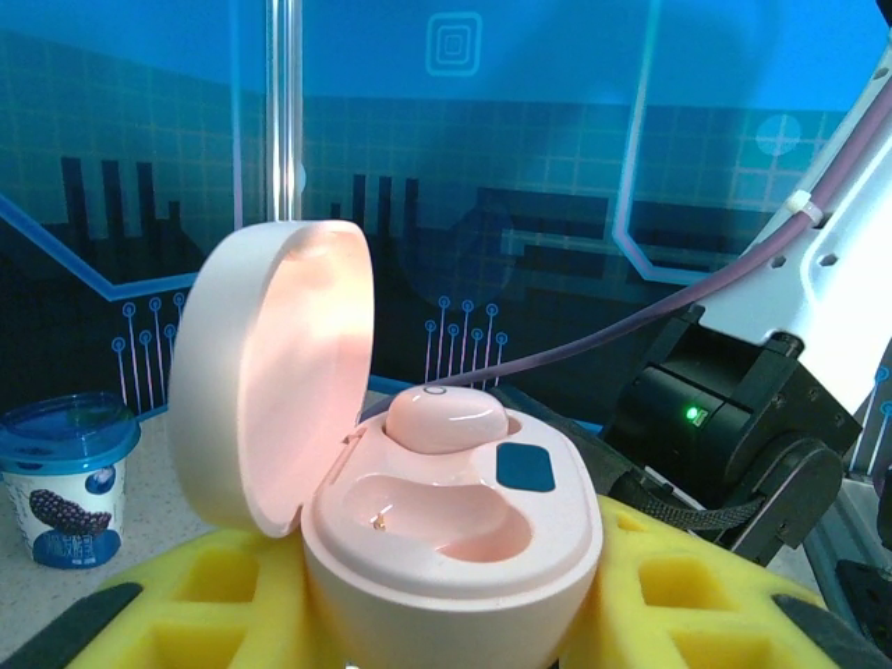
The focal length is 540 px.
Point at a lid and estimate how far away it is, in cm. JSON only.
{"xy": [271, 365], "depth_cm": 7.3}
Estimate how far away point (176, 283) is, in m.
0.702
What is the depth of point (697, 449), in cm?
21.1
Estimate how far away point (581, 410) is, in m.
0.753
